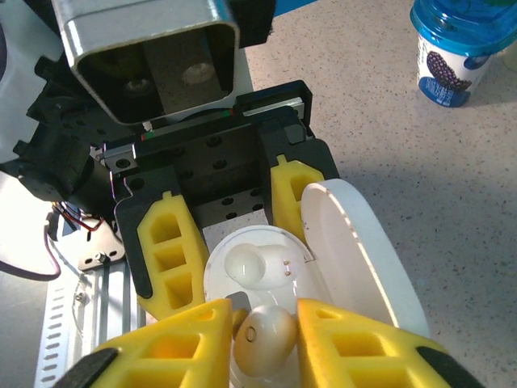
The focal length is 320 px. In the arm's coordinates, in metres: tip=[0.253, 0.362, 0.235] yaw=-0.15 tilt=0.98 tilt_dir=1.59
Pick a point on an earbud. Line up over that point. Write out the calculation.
Earbud: pixel (262, 335)
Where the gripper would land: (264, 314)
Offset right in the picture ≈ 0.002 m
Offset up in the picture ≈ -0.006 m
Picture right, in the arm's axes = (cos(yaw), sin(yaw)) = (cos(-0.15), sin(-0.15)) = (0.989, -0.149)
Picture up, in the arm's axes = (-sin(yaw), cos(yaw)) = (0.149, 0.989)
Move = offset right × picture right + offset up × picture up = 0.002 × (0.989, -0.149) + (-0.006) × (0.149, 0.989) = (0.001, -0.006) m
Goal = tip + move = (0.253, 0.362) + (0.001, -0.006) = (0.254, 0.356) m
Distance to move = √(0.001² + (-0.006)²) = 0.006 m
Lined up before moving (within 0.02 m)? 0.006 < 0.02, so yes
